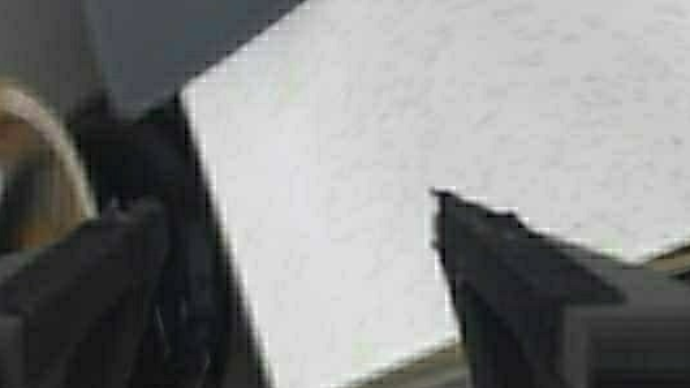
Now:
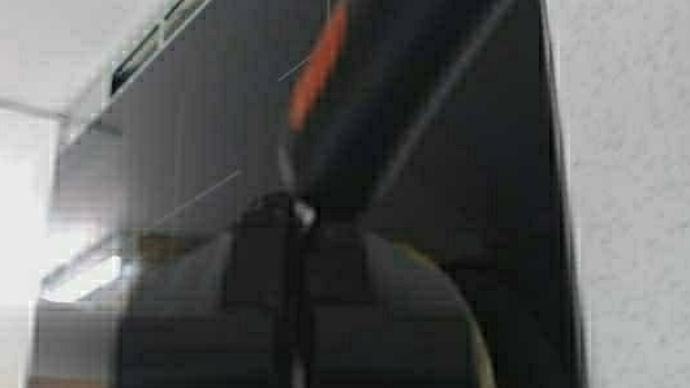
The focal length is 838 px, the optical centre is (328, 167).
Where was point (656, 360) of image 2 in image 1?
[257, 114]
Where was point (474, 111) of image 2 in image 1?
out of view
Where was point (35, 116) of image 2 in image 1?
out of view
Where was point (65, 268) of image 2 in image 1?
out of view
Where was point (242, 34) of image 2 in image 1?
out of view
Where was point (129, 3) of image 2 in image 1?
out of view
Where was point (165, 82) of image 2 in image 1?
out of view
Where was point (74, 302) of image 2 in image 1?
out of view
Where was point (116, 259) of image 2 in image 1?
out of view
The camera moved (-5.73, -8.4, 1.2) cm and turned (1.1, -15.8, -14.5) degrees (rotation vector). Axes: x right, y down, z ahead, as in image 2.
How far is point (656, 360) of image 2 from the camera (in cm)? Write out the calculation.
Same point in image 1: (257, 114)
Lens distortion: small
With the camera's turn undone = (257, 114) rotated by (-1.1, 15.8, 14.5) degrees = (502, 143)
Shift in y = 143 - 360 = -217 px
Pixels from centre = 143 - 167 = -24 px
Depth = (focal length × move down - pixels from centre × move ahead) / shift = (838 × (-8.4) - (-24) × 1.2) / (-217) = (-7039.2 - (-28.8)) / (-217) = -7010.4 / (-217) = 32.3 cm
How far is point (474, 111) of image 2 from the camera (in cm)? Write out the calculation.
Same point in image 1: out of view, so can't triangulate
Depth by eye ≈ 41.9 cm
